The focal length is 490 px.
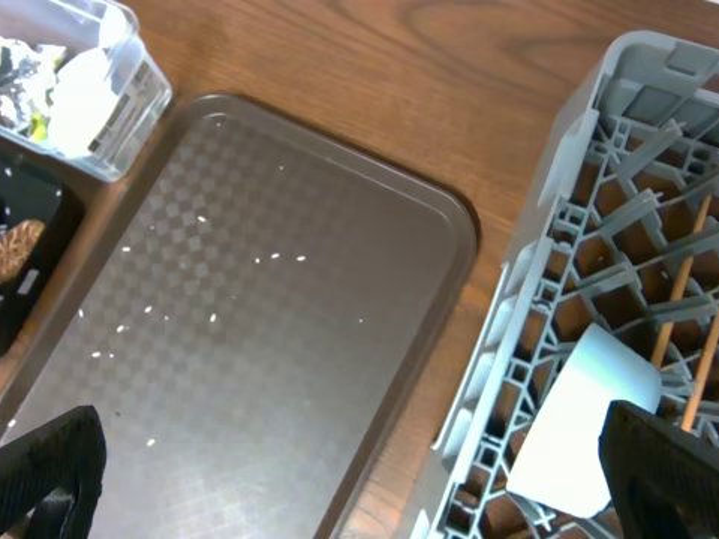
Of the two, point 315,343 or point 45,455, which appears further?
point 315,343

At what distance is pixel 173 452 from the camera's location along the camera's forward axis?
39.4 cm

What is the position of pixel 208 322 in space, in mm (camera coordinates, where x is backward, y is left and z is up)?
(-412, 128, -45)

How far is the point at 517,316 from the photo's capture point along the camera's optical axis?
0.299 m

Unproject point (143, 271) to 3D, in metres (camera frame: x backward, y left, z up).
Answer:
(-0.426, 0.191, -0.002)

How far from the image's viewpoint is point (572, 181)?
31.4 centimetres

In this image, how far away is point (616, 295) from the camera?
390 millimetres

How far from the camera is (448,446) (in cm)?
31.9

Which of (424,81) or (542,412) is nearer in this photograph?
(542,412)

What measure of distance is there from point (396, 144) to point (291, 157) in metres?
0.095

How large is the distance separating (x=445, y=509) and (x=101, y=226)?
370 mm

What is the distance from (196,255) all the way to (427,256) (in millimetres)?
200

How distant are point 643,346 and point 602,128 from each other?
184mm

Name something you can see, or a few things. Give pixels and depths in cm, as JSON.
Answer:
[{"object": "white bowl", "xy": [575, 419], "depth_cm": 25.5}, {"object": "chopsticks", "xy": [682, 277], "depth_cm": 37.2}, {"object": "rack", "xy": [583, 225], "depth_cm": 39.1}]

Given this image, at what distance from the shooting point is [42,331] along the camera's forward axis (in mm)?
421

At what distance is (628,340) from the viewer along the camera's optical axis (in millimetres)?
380

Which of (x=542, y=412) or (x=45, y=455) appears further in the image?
(x=542, y=412)

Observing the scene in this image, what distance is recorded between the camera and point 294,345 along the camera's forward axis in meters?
0.404
